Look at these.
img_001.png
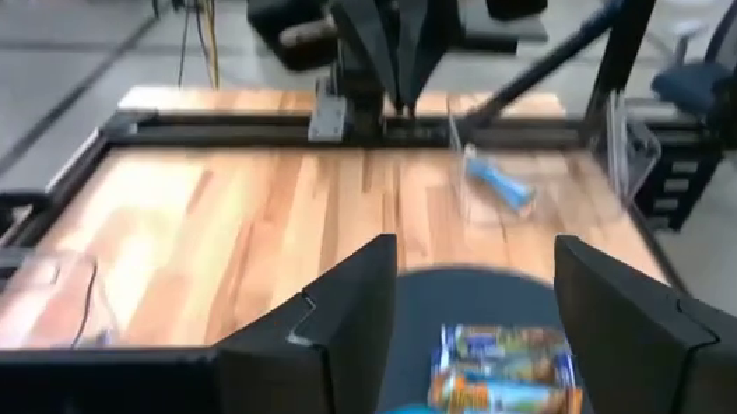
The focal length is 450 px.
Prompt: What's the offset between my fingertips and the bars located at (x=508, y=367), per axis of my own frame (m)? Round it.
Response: 0.06 right, 0.25 down and 0.23 forward

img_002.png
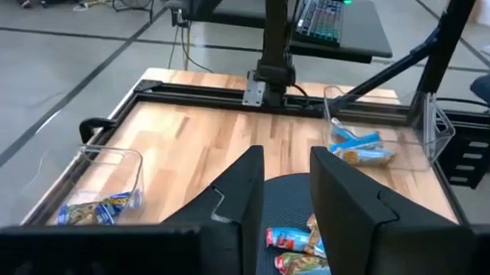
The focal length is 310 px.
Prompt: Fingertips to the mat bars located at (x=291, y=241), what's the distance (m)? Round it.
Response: 0.44

